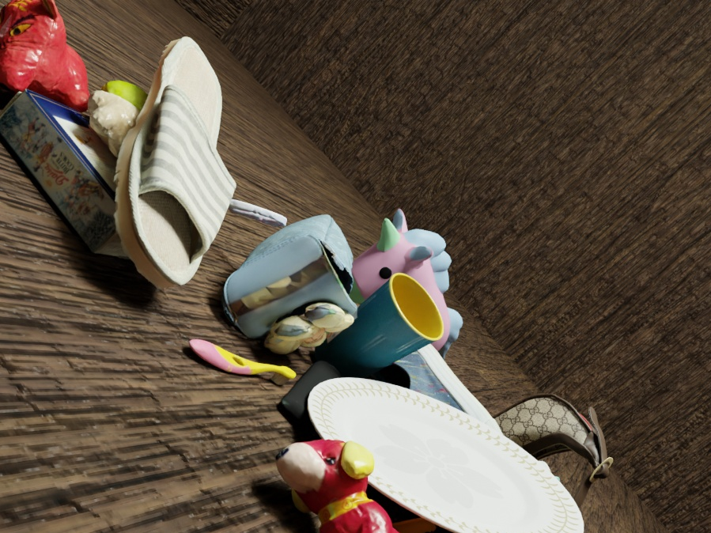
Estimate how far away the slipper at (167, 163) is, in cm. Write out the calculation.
Edges: (216, 75), (135, 266)
Physical size across the line of sight ≈ 17.1 cm
Size in pixels = sqrt((216 - 135)^2 + (266 - 75)^2) = 207 px
Focal length ≈ 730 px
Distance = focal length * physical size / size in pixels = 730 * 17.1 / 207 = 60.3 cm
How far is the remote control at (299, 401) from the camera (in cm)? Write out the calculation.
Edges: (322, 361), (296, 440)
Physical size across the line of sight ≈ 7.7 cm
Size in pixels = sqrt((322 - 296)^2 + (440 - 361)^2) = 83 px
Distance = focal length * physical size / size in pixels = 730 * 7.7 / 83 = 67.7 cm
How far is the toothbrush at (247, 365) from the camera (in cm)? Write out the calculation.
Edges: (188, 344), (294, 378)
Physical size across the line of sight ≈ 9.0 cm
Size in pixels = sqrt((294 - 188)^2 + (378 - 344)^2) = 111 px
Distance = focal length * physical size / size in pixels = 730 * 9.0 / 111 = 59.2 cm
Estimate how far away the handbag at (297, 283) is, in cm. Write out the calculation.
Edges: (223, 288), (353, 260)
Physical size across the line of sight ≈ 13.2 cm
Size in pixels = sqrt((353 - 223)^2 + (288 - 260)^2) = 133 px
Distance = focal length * physical size / size in pixels = 730 * 13.2 / 133 = 72.5 cm
